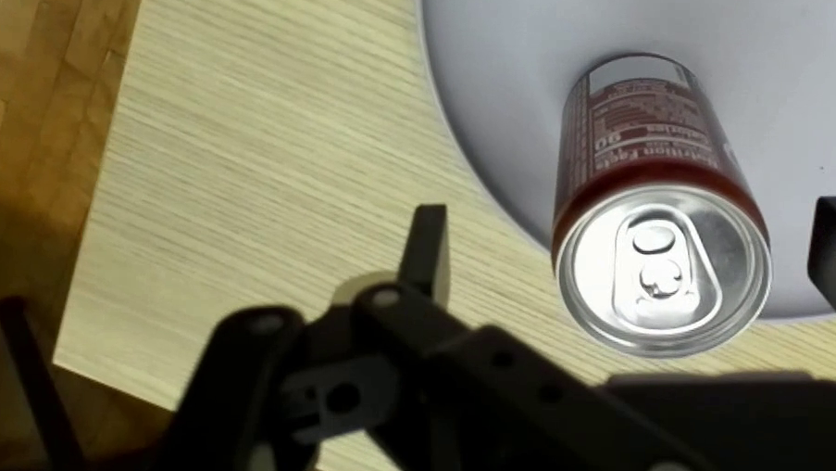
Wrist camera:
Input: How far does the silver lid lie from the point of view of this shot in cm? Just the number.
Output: 17.2
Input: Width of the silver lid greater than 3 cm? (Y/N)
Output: Y
